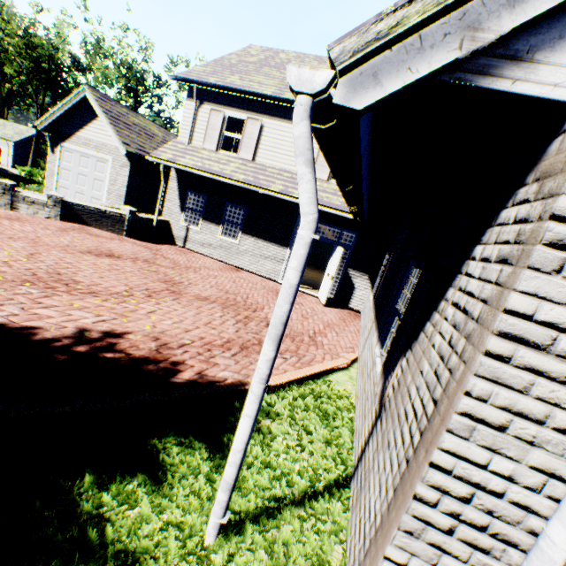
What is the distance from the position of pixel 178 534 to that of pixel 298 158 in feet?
9.21

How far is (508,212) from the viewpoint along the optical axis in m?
1.73

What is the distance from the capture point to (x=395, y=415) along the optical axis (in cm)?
246

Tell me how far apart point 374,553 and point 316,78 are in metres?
2.94

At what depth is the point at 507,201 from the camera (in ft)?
5.91

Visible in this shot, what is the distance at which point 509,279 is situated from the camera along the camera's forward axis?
1.45 metres

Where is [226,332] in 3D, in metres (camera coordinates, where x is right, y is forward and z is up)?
(-1.15, 5.79, -1.00)

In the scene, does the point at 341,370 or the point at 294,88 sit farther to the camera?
the point at 341,370

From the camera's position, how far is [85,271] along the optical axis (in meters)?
6.36

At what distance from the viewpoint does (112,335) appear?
4.30m

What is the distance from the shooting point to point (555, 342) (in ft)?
4.41

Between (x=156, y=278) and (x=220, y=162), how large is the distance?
637 cm

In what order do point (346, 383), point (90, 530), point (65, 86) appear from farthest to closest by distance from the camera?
point (65, 86), point (346, 383), point (90, 530)

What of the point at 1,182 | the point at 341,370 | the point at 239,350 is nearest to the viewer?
the point at 239,350

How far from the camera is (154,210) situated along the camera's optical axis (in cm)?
1600

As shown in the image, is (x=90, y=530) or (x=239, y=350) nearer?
(x=90, y=530)

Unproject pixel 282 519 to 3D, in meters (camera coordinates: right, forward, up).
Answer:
(0.00, 2.54, -2.13)

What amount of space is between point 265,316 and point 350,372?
8.72 feet

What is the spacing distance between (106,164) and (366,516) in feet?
55.4

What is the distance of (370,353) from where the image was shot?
16.6 feet

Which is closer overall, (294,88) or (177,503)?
(294,88)

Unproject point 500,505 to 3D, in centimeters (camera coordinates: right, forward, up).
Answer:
(116, 151, -118)

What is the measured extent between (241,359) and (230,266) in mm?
8092
